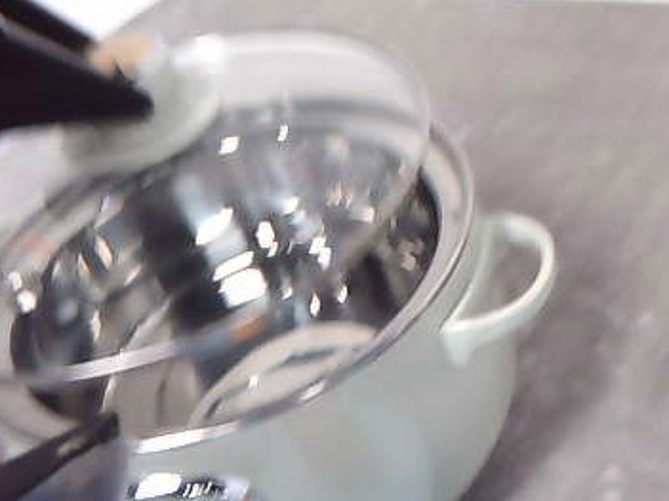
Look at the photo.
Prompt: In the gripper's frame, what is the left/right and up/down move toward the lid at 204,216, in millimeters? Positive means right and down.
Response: [-123, 71]

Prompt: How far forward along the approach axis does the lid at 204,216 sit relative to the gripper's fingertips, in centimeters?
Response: 33.7

